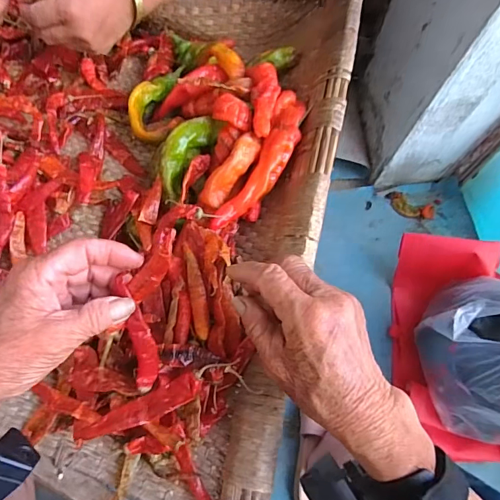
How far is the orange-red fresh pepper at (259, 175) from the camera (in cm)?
39.5
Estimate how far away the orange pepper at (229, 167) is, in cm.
39.0
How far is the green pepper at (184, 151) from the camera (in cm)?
41.5
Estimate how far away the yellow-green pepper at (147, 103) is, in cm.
47.7
